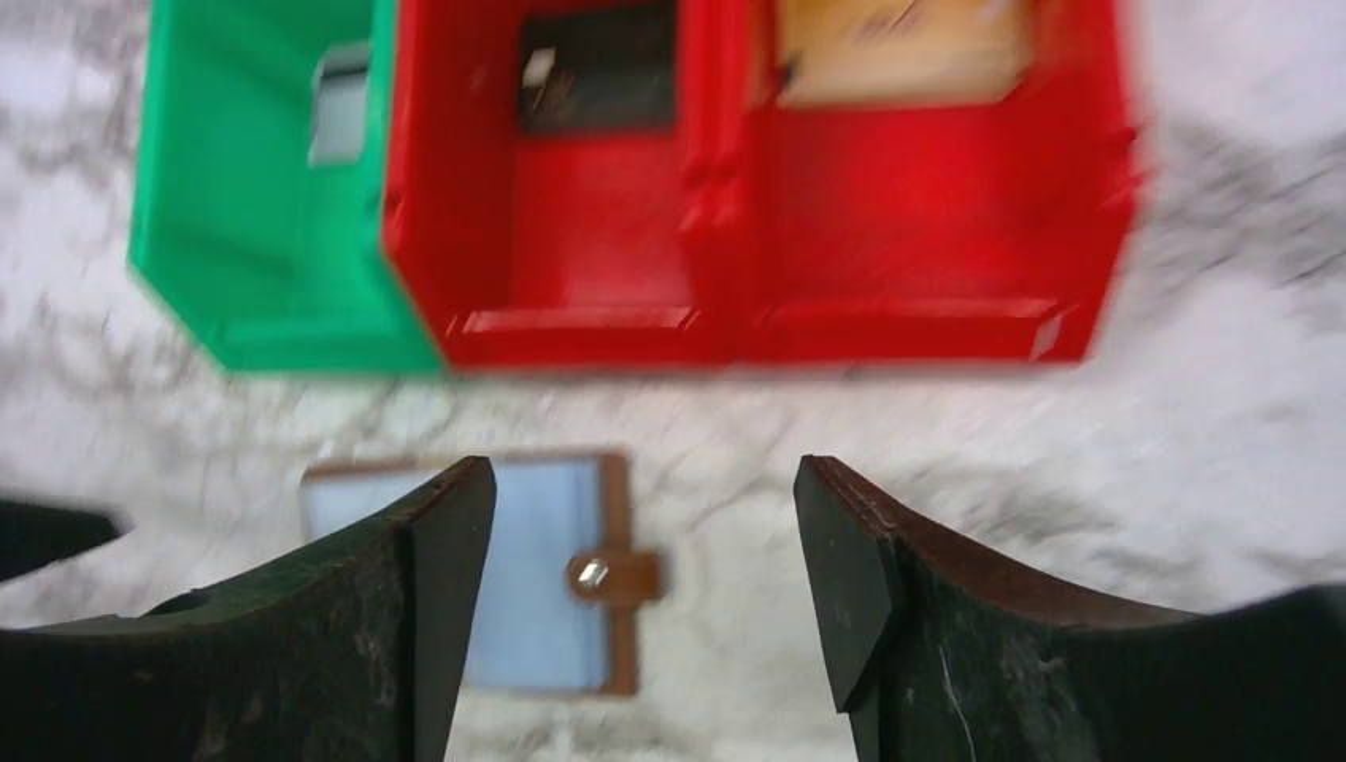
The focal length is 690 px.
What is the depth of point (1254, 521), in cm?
24.0
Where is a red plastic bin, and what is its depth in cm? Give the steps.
Location: (694, 202)
Edge pixels: (388, 184), (1138, 184)
Apparent size = 1138 - 388 = 750 px
Real size ≈ 24.0 cm
Depth = focal length · real size / apparent size = 690 · 24.0 / 750 = 22.1 cm
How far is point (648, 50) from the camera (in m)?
0.308
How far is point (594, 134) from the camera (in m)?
0.315
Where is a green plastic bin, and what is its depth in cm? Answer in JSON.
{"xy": [259, 181], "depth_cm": 34.0}
